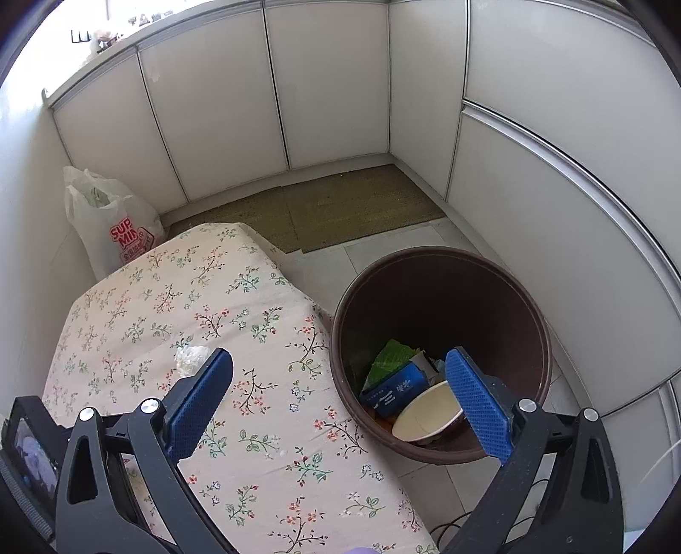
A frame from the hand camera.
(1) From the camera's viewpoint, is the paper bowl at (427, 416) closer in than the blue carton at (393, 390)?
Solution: yes
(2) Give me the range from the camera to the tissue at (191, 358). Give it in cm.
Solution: 25.8 centimetres
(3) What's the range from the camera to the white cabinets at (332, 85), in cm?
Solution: 71.6 centimetres
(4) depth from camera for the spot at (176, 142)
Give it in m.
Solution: 0.672 metres
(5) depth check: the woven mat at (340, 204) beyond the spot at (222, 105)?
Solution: yes
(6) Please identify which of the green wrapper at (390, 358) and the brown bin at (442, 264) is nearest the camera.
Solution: the brown bin
